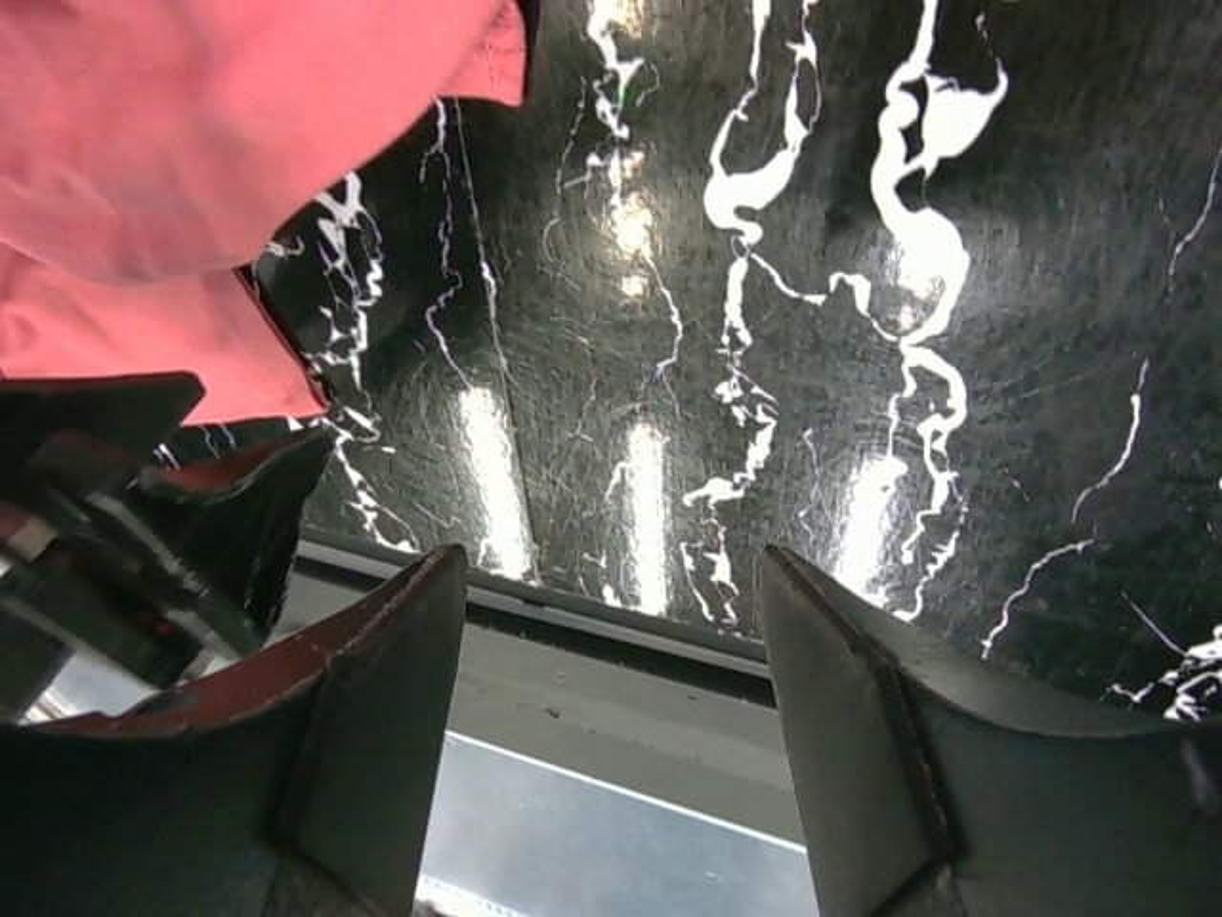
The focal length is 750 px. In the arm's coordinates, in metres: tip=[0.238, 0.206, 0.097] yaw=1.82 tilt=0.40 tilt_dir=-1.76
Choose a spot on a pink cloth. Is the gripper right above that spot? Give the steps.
Pink cloth: at (172, 128)
Going straight down, the gripper lands at: (725, 343)
Gap right in the image ≈ -0.153 m
Gap up in the image ≈ 0.052 m
Image right, in the arm's axes = (cos(yaw), sin(yaw)) = (cos(1.82), sin(1.82)) = (-0.247, 0.969)
Image up, in the arm's axes = (-sin(yaw), cos(yaw)) = (-0.969, -0.247)
Move = gap right × image right + gap up × image up = -0.153 × (-0.247, 0.969) + 0.052 × (-0.969, -0.247) = (-0.013, -0.161) m
Goal = tip + move = (0.238, 0.206) + (-0.013, -0.161) = (0.225, 0.045) m
Distance to move = √((-0.013)² + (-0.161)²) = 0.162 m
Lined up (within 0.02 m)? 0.162 ≥ 0.02, so no
